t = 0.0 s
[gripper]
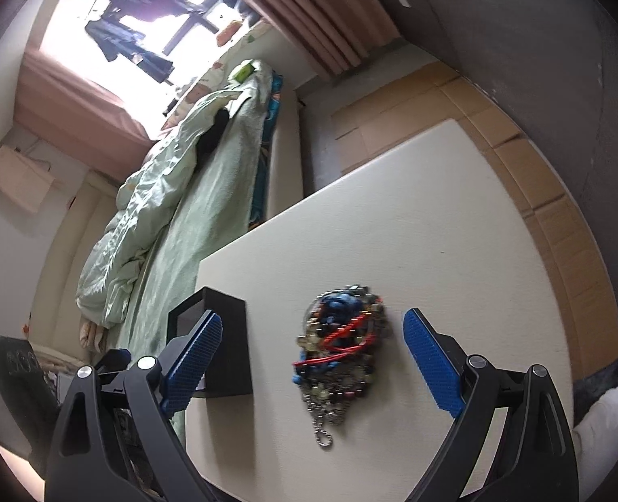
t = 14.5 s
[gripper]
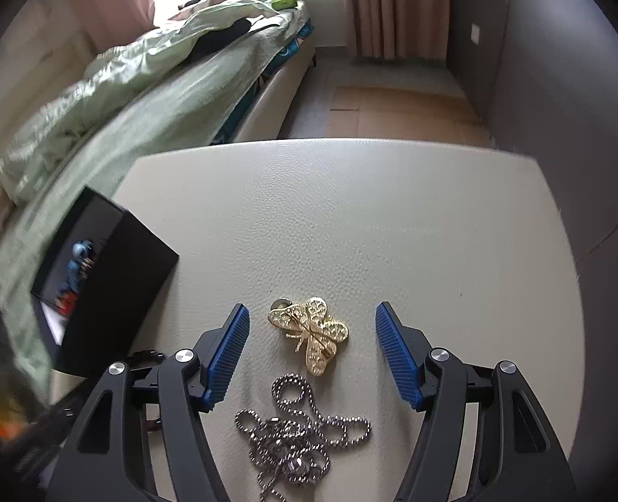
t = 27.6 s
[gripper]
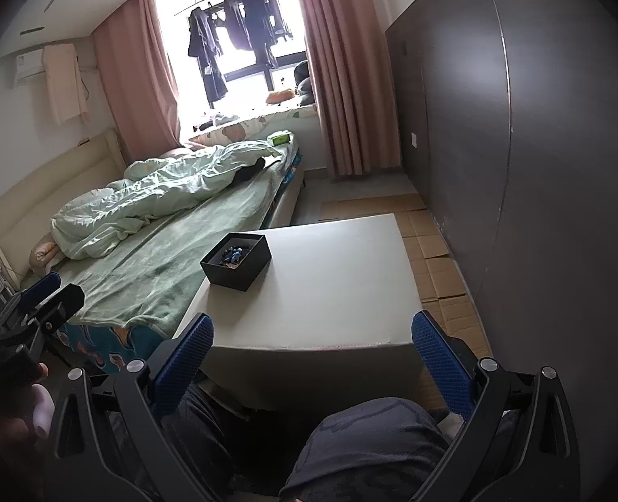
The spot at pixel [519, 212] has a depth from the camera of 47.2 centimetres.
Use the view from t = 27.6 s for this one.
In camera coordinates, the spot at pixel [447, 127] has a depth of 84.8 centimetres.
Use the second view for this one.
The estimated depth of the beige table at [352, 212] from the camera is 15.6 centimetres.
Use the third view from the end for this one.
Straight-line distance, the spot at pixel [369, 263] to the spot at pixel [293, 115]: 121.4 centimetres.
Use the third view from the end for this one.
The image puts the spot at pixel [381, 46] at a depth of 109.4 centimetres.
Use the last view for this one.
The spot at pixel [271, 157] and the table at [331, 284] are 103.2 centimetres apart.
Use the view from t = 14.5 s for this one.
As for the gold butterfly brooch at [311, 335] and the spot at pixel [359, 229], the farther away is the spot at pixel [359, 229].
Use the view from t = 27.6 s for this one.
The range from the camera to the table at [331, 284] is 44.9 centimetres.
